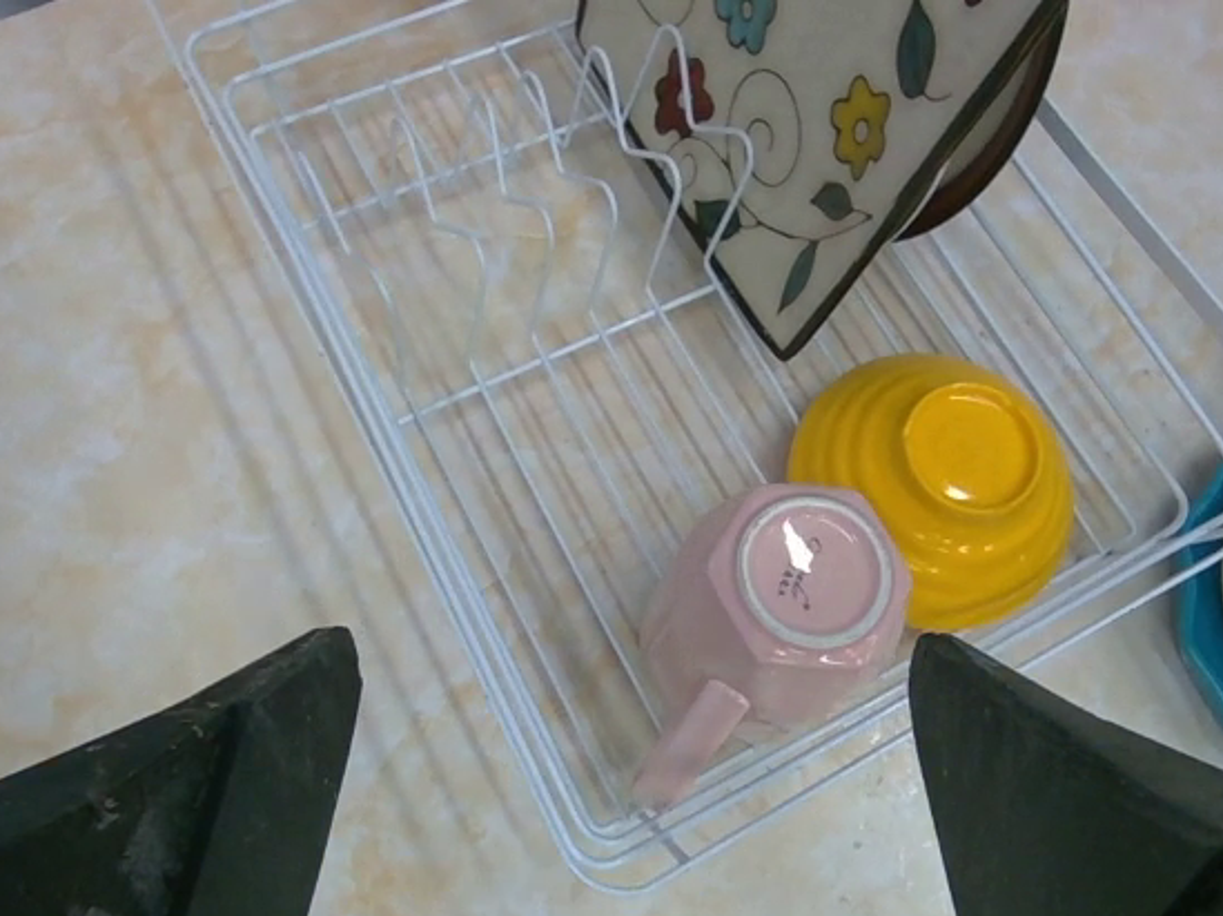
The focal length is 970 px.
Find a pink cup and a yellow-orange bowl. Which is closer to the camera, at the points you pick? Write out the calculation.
Pink cup: at (771, 634), depth ≈ 28.4 cm
Yellow-orange bowl: at (921, 433), depth ≈ 37.8 cm
Depths: 28.4 < 37.8
Closer: pink cup
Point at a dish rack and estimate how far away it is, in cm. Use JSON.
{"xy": [573, 400], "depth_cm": 45.2}
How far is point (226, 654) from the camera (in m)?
0.406
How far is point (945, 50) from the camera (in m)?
0.312
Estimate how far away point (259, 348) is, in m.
0.450
